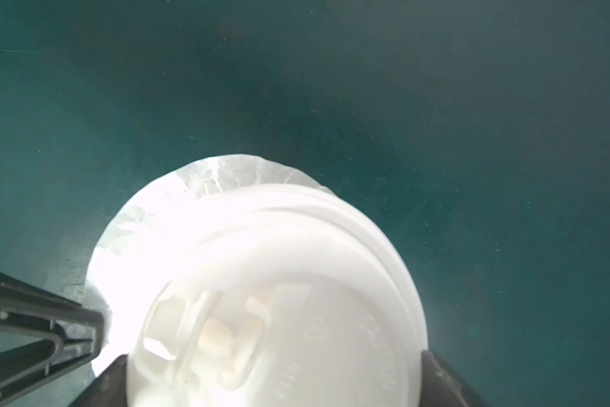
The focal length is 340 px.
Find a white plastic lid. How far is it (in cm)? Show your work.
Pixel: (275, 362)
Edges: (139, 339), (426, 336)
Span in the image = sqrt((426 - 139)^2 + (339 - 336)^2) = 287 px
Real span ≈ 7.8 cm
Distance = focal length * real span / span in the image = 340 * 7.8 / 287 = 9.2 cm
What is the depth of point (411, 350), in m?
0.093
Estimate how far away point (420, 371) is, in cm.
9.4
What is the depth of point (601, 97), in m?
0.335
